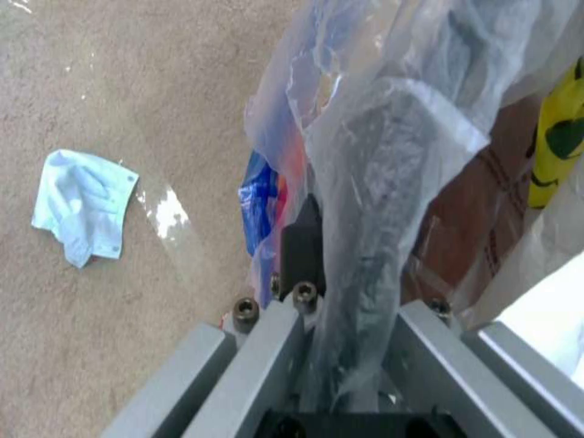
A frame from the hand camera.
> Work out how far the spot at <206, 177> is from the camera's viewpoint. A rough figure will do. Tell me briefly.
Maybe 40 cm.
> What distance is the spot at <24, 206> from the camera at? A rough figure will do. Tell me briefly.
Looks like 36 cm.
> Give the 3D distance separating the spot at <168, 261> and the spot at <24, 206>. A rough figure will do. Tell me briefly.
Around 18 cm, point to point.
